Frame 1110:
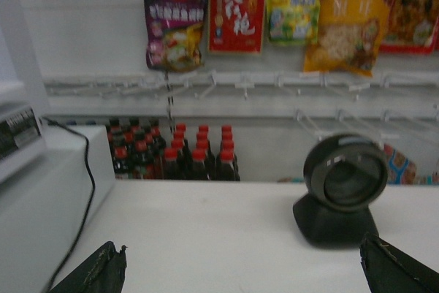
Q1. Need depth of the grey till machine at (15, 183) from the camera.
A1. 308 mm

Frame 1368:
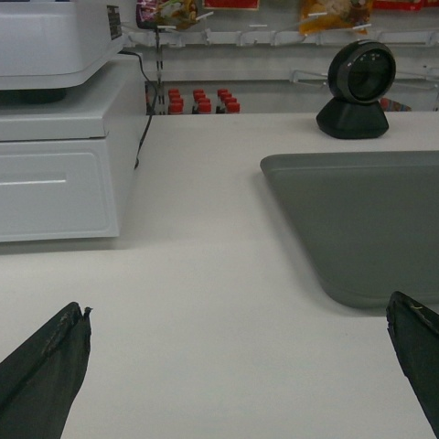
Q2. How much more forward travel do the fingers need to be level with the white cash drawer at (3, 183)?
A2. 172 mm

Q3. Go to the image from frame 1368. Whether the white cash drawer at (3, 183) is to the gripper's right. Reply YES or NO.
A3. NO

